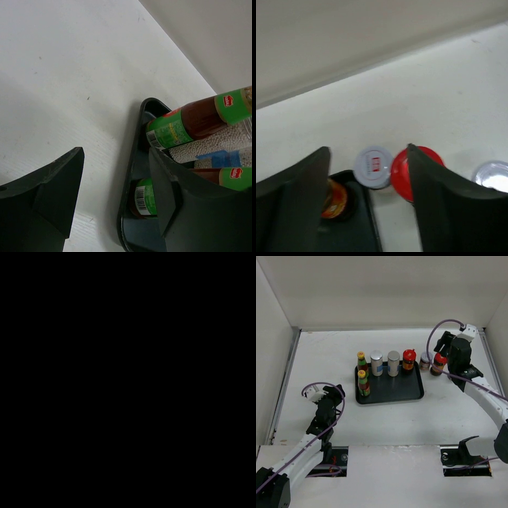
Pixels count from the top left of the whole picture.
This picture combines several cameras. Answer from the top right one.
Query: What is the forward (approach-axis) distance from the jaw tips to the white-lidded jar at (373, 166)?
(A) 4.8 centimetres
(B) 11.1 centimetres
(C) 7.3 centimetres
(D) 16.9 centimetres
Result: C
